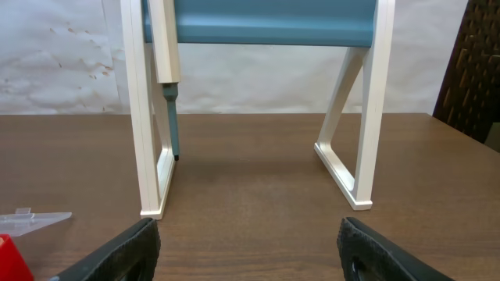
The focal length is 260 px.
Measured from the fingertips in the gripper frame, the pipette lies three inches to the left, one inch up and seven inches forward.
Projected onto the approach axis, the distance from the fingertips to the stand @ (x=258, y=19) comes to nine inches.
